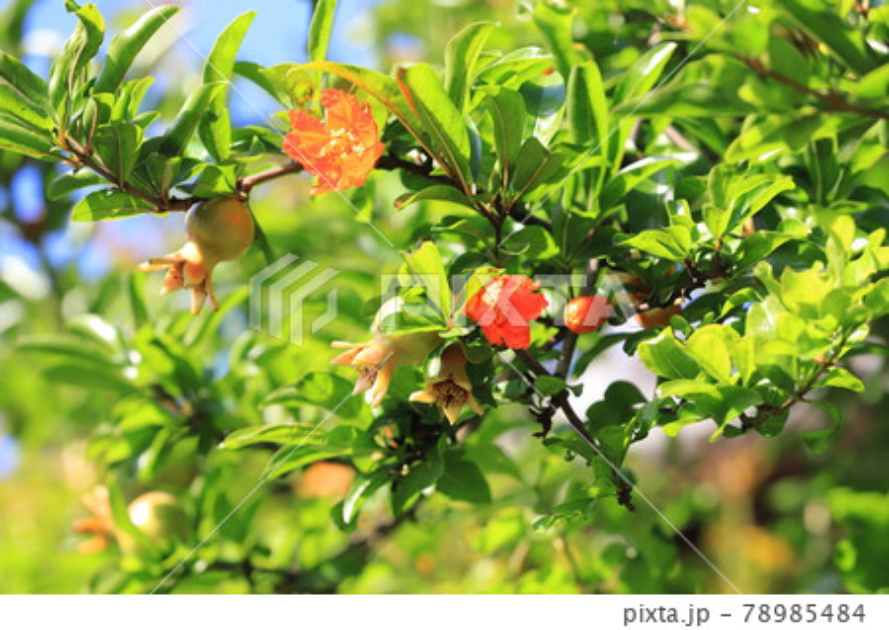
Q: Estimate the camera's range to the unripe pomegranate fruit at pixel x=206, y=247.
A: 67.8 centimetres.
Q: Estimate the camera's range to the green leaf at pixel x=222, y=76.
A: 67.2 centimetres.
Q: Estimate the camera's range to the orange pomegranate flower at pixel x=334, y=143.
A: 65.1 centimetres.
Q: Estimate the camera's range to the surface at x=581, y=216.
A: 68.3 centimetres.
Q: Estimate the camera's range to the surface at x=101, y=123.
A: 64.6 centimetres.
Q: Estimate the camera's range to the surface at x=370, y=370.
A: 66.0 centimetres.
